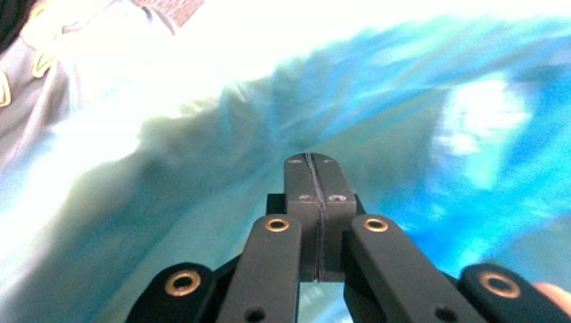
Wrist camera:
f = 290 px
The spot at (107, 46) to the spot at (84, 101), how far, in cm? A rough figure will do. 6
What distance separates the spot at (30, 101) from the spot at (61, 97), in cm? A rough figure will do. 2
distance from the spot at (94, 81) to the spot at (50, 32), in cm? A rough figure will do. 5
